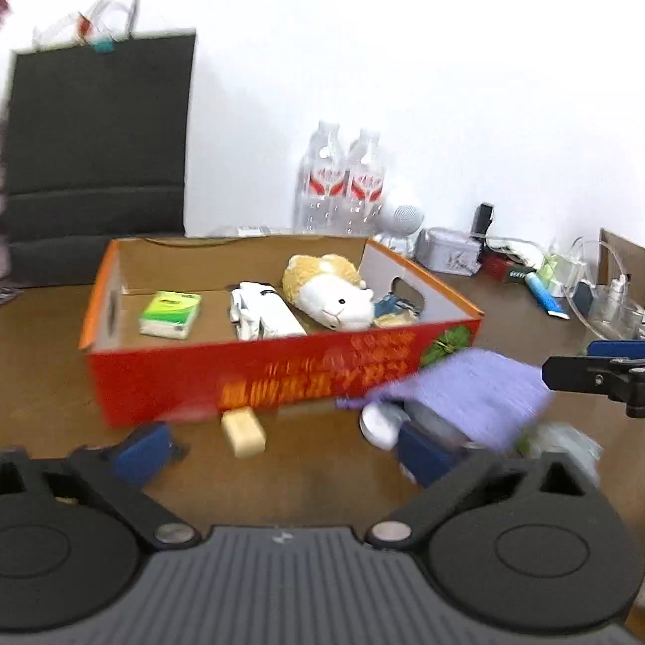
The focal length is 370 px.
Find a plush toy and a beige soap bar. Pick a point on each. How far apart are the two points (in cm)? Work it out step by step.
Plush toy: pixel (326, 288), depth ≈ 37.0 cm
Beige soap bar: pixel (243, 430), depth ≈ 24.2 cm
Difference across the image ≈ 13.1 cm
Depth difference = 37.0 − 24.2 = 12.8 cm
Distance = √(difference across the image² + depth difference²) = √(13.1² + 12.8²) = 18.3 cm
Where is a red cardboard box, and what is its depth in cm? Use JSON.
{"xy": [205, 375], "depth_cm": 23.4}
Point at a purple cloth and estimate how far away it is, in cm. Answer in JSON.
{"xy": [488, 395], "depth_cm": 22.4}
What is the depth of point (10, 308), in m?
0.36
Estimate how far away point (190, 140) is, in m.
0.48
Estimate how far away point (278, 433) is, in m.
0.26
